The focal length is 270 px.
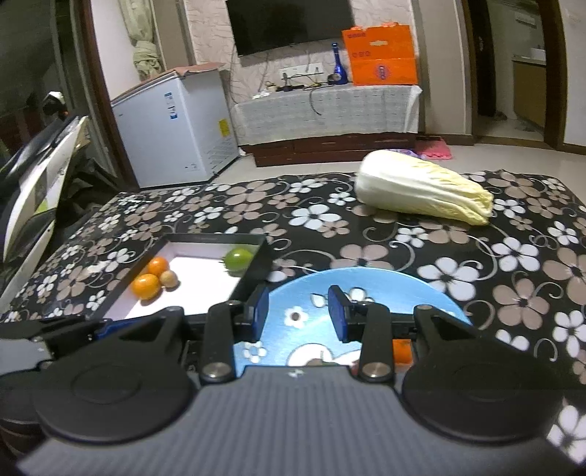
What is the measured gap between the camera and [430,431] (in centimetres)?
3.5

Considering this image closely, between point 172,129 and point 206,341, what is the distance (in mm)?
2012

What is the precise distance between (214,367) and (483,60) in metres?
3.504

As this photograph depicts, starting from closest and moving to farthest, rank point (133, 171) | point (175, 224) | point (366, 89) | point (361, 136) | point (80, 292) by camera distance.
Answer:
point (80, 292)
point (175, 224)
point (366, 89)
point (361, 136)
point (133, 171)

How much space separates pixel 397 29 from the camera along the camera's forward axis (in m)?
1.160

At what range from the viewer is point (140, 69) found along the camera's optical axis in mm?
1916

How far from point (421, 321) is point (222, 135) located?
2.221 m

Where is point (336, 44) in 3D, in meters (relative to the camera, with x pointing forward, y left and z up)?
(1.585, -0.271, 1.260)

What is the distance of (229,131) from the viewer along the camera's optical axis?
2.158 m

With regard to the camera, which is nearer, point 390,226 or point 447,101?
point 390,226

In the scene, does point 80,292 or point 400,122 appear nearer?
point 80,292

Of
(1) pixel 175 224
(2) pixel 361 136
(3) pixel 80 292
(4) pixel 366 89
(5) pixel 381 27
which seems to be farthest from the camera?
(2) pixel 361 136

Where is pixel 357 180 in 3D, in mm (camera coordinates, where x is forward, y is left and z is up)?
(378, -85, 64)

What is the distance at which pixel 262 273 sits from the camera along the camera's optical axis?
1.008 ft

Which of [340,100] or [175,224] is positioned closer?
[175,224]

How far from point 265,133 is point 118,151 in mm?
1319

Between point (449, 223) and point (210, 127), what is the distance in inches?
76.45

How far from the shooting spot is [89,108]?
1.715 meters

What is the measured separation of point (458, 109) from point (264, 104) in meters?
1.441

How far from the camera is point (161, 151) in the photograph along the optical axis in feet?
6.118

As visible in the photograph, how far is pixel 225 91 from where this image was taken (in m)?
2.077

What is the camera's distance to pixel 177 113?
1648 mm

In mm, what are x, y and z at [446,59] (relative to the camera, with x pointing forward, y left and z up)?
(1485, -1077, 1200)
